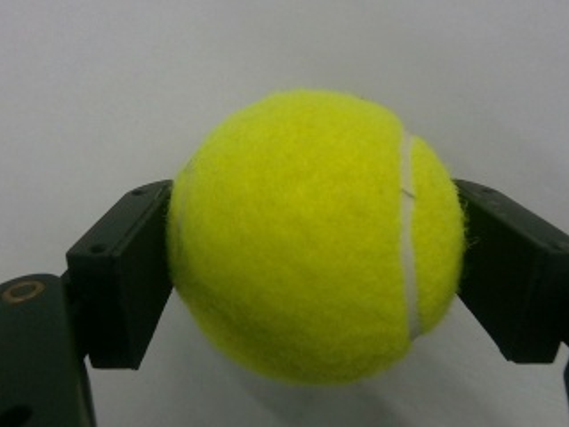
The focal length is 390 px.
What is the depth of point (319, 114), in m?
0.07
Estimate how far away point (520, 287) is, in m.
0.07
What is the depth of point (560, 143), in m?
0.14
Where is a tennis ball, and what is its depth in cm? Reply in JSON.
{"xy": [315, 225], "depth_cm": 6.6}
